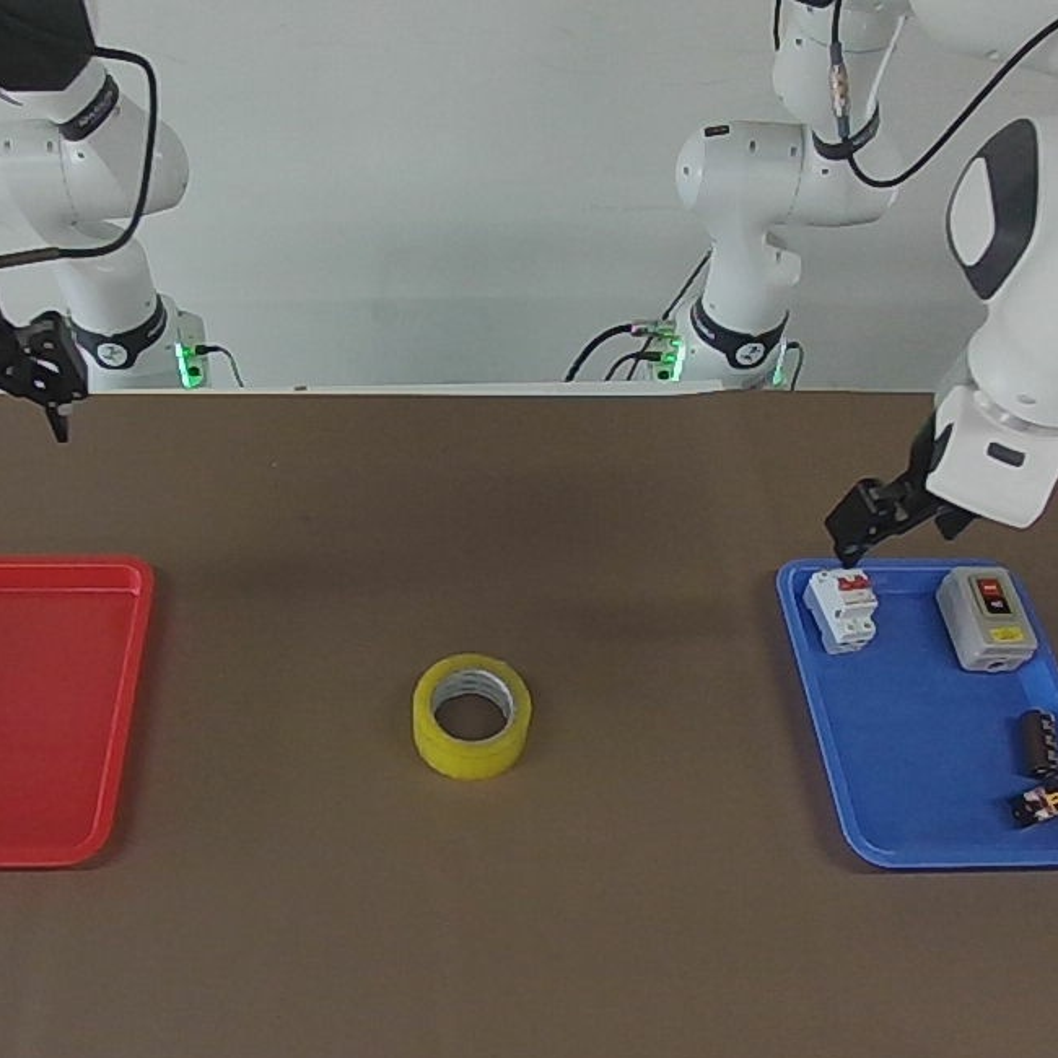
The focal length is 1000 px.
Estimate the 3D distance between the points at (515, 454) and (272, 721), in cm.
44.0
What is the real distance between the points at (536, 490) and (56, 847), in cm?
63.2
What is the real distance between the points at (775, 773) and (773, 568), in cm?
24.4
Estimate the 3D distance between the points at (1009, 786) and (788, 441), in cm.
46.3
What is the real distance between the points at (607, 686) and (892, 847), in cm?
29.4
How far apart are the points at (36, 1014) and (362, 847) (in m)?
0.297
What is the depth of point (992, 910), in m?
0.879
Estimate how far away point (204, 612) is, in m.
1.048
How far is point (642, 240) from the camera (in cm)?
182.3
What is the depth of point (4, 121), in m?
1.086
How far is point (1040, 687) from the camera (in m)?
0.999
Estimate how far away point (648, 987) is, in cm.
83.9
